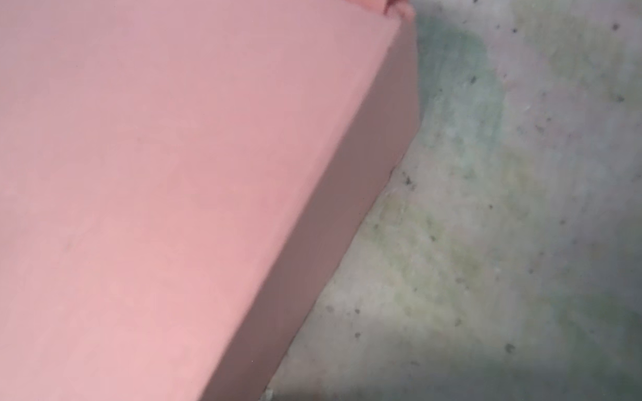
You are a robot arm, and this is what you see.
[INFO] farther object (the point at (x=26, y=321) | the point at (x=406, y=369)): point at (x=406, y=369)
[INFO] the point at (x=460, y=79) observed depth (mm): 112
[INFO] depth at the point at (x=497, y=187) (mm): 103
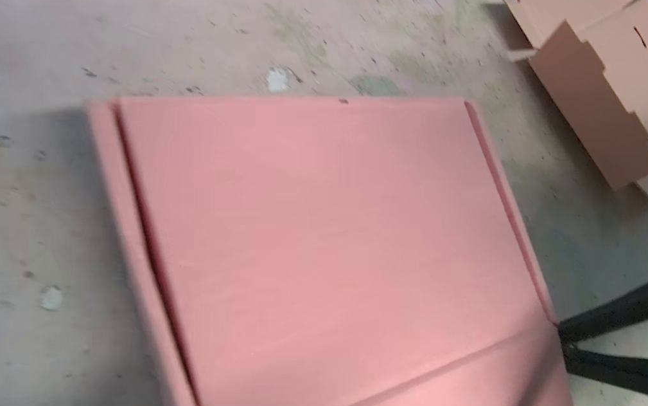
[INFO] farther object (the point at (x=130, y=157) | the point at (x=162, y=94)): point at (x=162, y=94)
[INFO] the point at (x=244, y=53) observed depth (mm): 217
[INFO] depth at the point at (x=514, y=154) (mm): 275
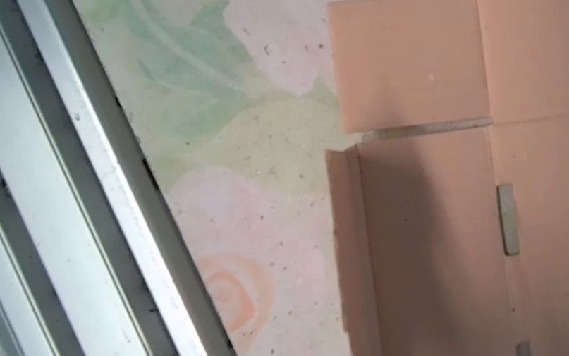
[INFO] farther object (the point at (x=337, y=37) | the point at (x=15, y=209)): point at (x=15, y=209)
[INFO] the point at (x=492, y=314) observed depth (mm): 137
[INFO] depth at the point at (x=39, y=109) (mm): 181
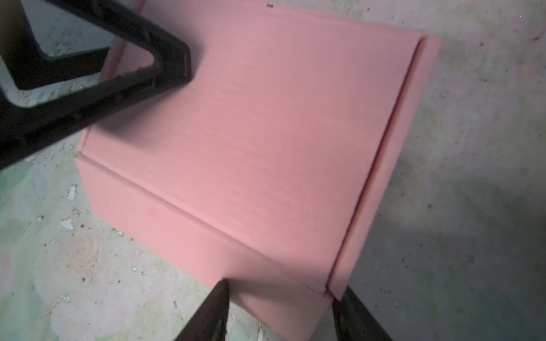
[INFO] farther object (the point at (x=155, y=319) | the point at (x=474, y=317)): point at (x=155, y=319)
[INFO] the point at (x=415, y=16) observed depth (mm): 115
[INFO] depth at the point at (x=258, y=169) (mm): 82
